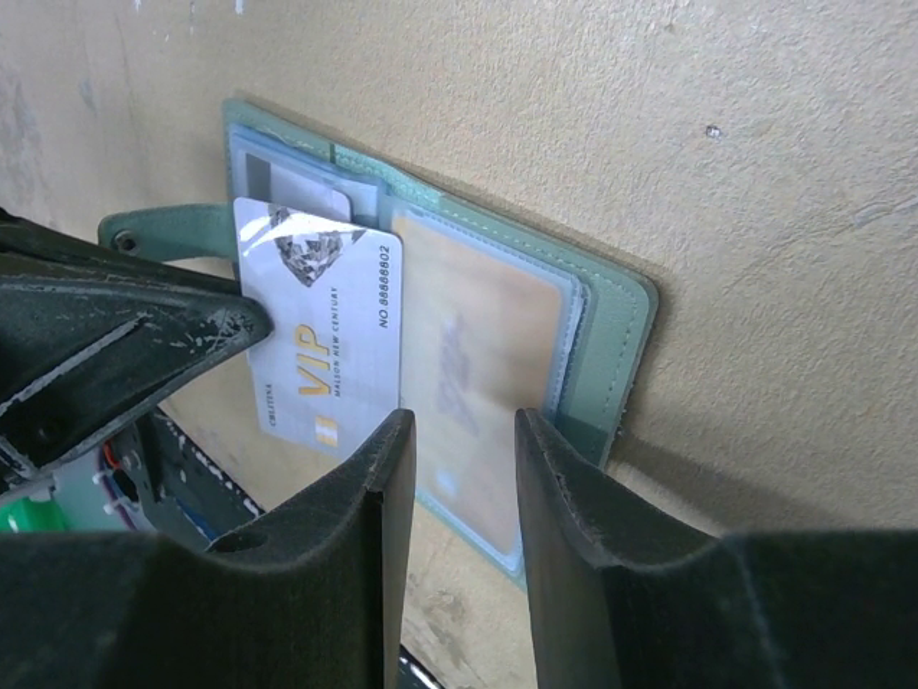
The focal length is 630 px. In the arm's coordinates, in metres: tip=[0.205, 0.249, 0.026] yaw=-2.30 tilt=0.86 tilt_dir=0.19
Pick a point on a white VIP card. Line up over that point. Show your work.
White VIP card: pixel (322, 265)
Spot straight below the gripper: (505, 398)
Offset right in the image ≈ -0.057 m
Offset up in the image ≈ 0.026 m
Image right, in the arm's axes = (cos(yaw), sin(yaw)) = (cos(-2.30), sin(-2.30)) = (-0.666, -0.746)
Image up, in the arm's axes = (-sin(yaw), cos(yaw)) = (0.746, -0.666)
Move = offset right × image right + offset up × image up = -0.057 × (-0.666, -0.746) + 0.026 × (0.746, -0.666) = (0.057, 0.025) m
Target = tip + move = (0.205, 0.249) + (0.057, 0.025) = (0.262, 0.274) m
Distance to move = √(0.057² + 0.025²) = 0.062 m
Already lined up (within 0.02 m)? 0.062 ≥ 0.02, so no
